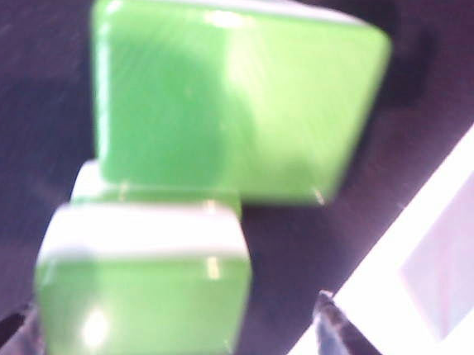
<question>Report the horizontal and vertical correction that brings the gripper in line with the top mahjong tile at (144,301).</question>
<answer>Shift it 0.006 metres left and 0.012 metres up.</answer>
